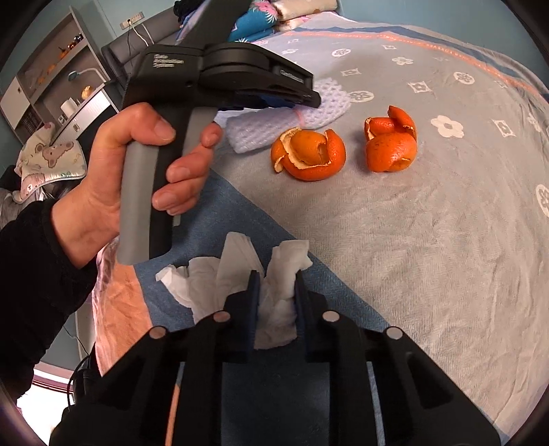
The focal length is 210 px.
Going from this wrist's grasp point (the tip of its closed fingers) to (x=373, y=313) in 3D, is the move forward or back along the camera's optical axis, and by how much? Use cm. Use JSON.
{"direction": "back", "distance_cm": 2.4}

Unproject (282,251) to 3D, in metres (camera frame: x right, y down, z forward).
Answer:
(0.004, 0.018, 0.127)

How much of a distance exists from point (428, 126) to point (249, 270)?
0.241 metres

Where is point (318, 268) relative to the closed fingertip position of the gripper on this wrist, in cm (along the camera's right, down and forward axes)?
(2.6, -0.7, 0.1)

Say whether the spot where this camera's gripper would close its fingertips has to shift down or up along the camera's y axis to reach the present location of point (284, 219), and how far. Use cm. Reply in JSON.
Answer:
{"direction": "up", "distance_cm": 3.9}

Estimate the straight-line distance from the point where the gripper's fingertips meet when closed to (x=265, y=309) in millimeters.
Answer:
25

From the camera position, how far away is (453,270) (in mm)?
100

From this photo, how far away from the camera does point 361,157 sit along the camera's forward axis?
176 mm

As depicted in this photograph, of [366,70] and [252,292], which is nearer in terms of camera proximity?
[252,292]

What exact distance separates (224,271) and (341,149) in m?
0.127

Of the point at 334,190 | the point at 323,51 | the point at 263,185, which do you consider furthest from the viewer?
the point at 323,51

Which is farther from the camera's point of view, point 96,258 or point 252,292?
point 96,258

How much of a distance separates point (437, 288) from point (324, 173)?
0.396 feet

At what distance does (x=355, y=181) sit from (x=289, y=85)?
9.2 cm

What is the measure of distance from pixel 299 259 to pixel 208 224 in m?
0.096

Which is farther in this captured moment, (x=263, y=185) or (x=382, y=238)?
(x=263, y=185)

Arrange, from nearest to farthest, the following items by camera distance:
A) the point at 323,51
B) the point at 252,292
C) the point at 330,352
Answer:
1. the point at 330,352
2. the point at 252,292
3. the point at 323,51

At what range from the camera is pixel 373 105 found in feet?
0.729

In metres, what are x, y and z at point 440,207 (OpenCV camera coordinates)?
(0.127, -0.012, 0.127)

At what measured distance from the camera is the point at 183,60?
0.077m

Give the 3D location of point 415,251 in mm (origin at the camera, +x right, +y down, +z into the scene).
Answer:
(92, 19, 117)

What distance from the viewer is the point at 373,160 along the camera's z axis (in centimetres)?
14.5

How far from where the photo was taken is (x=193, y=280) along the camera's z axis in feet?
0.445

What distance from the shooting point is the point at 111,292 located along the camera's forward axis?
0.501 ft

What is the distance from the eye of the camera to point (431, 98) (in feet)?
0.648

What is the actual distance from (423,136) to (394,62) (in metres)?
0.251

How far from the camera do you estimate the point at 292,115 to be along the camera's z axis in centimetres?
19.8
